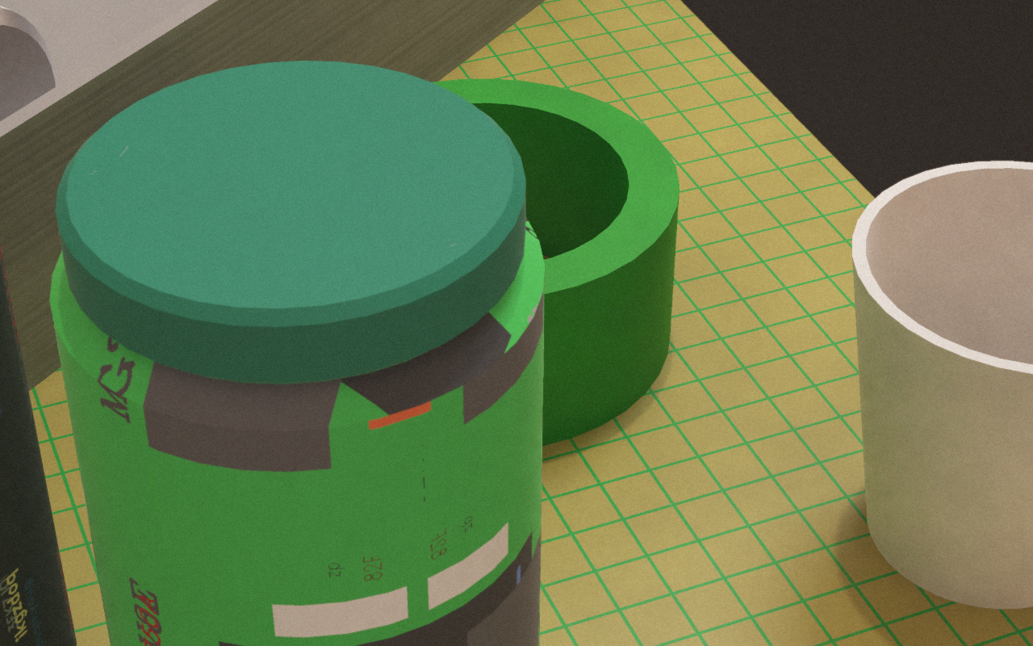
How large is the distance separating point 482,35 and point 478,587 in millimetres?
337

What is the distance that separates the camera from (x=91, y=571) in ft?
1.53

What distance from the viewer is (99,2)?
678mm

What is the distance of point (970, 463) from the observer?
0.43 metres

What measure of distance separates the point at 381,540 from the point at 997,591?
0.599ft

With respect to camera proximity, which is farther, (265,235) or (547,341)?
(547,341)

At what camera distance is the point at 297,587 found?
333 mm

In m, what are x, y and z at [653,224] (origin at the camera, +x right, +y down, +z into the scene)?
(0.034, -0.025, 0.497)

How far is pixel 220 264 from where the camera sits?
1.027ft

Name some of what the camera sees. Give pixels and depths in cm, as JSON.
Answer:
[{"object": "jar", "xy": [305, 363], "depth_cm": 30.9}]

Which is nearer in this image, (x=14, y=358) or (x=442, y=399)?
(x=442, y=399)

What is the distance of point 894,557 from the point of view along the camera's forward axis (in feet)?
1.53

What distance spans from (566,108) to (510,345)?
0.22 m

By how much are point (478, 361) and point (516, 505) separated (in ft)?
0.13

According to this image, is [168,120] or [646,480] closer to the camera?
[168,120]

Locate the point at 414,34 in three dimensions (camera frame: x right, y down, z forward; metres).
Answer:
(-0.032, -0.090, 0.622)

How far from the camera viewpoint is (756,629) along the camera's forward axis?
1.488 ft

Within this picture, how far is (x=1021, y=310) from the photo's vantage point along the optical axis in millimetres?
478
